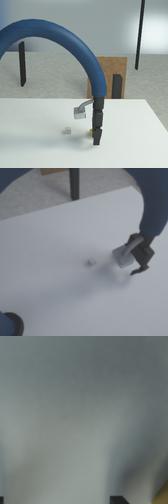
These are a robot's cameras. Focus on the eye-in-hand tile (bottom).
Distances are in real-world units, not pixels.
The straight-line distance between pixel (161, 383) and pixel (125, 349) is 2.2 cm.
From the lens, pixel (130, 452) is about 12.7 cm away.
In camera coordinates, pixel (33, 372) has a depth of 11.3 cm.
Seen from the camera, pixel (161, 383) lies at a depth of 12.4 cm.
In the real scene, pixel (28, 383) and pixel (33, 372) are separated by 0.5 cm, point to point.
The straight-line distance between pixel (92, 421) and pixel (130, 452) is 2.3 cm.
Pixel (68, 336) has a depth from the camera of 11.3 cm.
